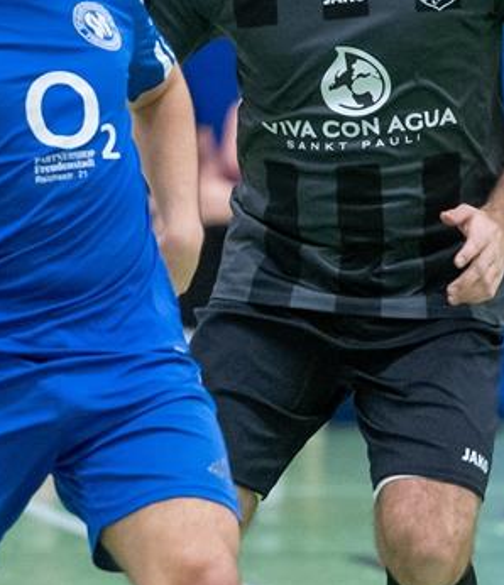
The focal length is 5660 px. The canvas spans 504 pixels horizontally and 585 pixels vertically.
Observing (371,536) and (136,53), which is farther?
(371,536)

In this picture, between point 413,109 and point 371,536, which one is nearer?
point 413,109

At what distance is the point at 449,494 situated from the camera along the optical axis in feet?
32.6

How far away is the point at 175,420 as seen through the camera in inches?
362

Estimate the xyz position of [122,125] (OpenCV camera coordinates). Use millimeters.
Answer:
(-214, -276, 9368)

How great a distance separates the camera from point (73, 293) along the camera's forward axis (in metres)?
9.18

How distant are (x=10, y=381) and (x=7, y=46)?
0.55m

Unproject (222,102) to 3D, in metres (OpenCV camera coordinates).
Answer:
(-0.14, -0.87, 25.81)

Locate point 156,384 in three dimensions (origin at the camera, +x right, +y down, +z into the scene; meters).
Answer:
(-0.16, 0.15, 9.22)

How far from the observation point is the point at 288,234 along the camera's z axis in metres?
10.5

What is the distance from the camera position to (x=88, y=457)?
360 inches

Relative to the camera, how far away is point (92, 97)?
30.3ft

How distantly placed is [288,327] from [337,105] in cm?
42

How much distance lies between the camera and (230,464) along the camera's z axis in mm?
10155

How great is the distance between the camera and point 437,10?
10.4 meters

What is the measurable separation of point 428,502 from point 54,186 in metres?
1.12

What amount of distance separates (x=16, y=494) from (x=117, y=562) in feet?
0.71

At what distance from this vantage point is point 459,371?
1029cm

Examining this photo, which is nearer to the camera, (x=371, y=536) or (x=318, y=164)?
(x=318, y=164)

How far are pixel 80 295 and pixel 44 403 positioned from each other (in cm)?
24

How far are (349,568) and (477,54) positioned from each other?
7354 millimetres
